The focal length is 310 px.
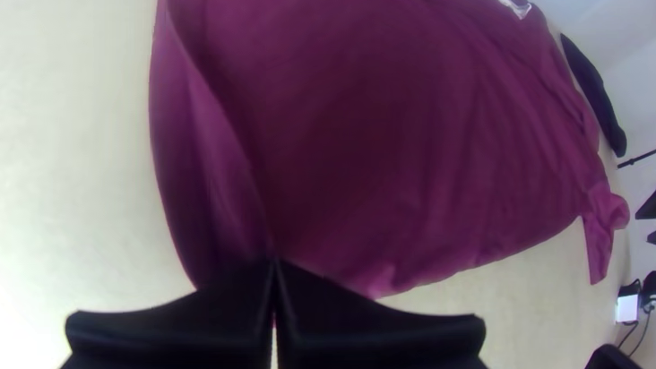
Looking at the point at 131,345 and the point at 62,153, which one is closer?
the point at 131,345

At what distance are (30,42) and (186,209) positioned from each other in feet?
0.445

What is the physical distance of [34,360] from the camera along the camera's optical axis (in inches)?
2.61

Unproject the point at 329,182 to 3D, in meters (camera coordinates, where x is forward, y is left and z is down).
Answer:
(0.143, -0.001, -0.001)

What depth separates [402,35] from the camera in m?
0.198

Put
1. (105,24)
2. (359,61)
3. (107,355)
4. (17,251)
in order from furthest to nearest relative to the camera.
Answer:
(359,61), (105,24), (17,251), (107,355)

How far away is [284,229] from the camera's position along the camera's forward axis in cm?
12.8

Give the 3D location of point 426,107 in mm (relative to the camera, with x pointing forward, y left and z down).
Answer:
(185, -63, -48)

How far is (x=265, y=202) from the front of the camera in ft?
0.419

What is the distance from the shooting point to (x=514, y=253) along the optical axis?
0.652 ft

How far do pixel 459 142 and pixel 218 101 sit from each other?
0.149 meters

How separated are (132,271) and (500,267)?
22.1 centimetres

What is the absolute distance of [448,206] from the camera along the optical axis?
17.0 centimetres

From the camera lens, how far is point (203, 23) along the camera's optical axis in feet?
0.447

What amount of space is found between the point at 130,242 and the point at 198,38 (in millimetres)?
103

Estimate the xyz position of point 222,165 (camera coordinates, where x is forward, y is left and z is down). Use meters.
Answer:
(0.120, 0.043, -0.008)

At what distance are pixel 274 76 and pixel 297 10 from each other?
0.055 metres

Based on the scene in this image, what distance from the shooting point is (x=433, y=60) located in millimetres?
205

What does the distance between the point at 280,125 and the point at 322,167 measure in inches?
1.07

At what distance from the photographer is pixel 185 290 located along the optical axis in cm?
10.6

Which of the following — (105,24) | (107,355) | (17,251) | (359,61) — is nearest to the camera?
(107,355)

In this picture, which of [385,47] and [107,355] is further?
[385,47]

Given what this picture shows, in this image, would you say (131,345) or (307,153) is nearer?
(131,345)
